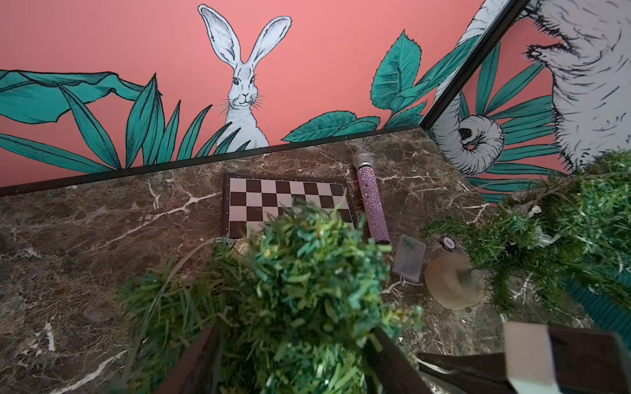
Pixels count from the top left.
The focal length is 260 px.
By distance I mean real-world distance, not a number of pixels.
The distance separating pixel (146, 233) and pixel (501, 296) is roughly 0.573 m.
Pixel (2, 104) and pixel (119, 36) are 0.199 m apart.
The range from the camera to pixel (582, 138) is 0.650 m.
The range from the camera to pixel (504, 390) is 0.203 m.
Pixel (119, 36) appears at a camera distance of 0.350 m.
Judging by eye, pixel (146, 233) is 0.442 m from the camera.
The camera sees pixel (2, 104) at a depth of 0.334 m.
